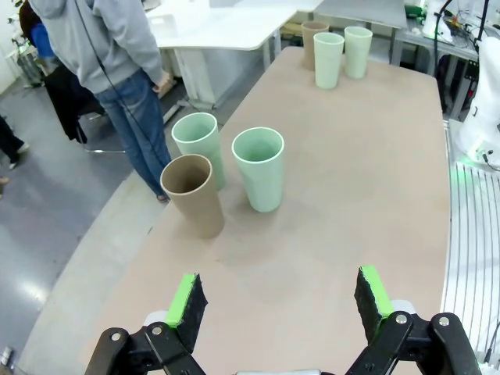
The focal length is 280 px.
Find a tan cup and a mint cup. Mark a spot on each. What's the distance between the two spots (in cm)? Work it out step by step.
Tan cup: pixel (188, 181), depth: about 50.0 cm
Mint cup: pixel (258, 148), depth: about 52.1 cm
Gap in the image plane: about 14.0 cm
Depth gap = 52.1 - 50.0 = 2.1 cm
Distance = sqrt(gap in the image plane^2 + depth gap^2) = sqrt(14.0^2 + 2.1^2) = 14.2 cm
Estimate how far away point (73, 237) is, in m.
1.725
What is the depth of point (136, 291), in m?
0.499
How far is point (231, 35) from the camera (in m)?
1.199
